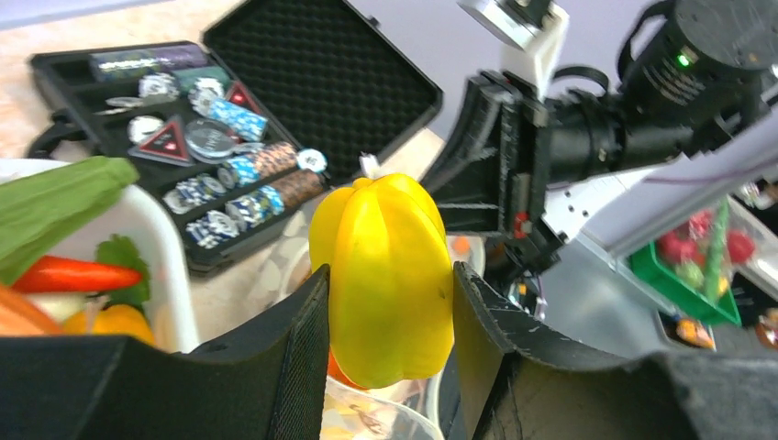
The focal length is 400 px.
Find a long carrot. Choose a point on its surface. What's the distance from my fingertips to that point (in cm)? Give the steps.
Where the fingertips would meet: at (395, 271), depth ≈ 14.9 cm
Long carrot: at (58, 274), depth ≈ 31.2 cm
Ahead = object depth - fingertip depth = 31.2 - 14.9 = 16.3 cm
Right of the fingertips ≈ -26.9 cm
Down from the fingertips ≈ 2.4 cm
Distance = sqrt(ahead^2 + right^2 + down^2) = sqrt(16.3^2 + (-26.9)^2 + 2.4^2) = 31.5 cm
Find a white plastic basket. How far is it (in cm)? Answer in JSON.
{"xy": [136, 219], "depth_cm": 31.7}
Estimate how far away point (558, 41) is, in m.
0.22
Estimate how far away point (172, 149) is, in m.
0.47
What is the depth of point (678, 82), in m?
0.21
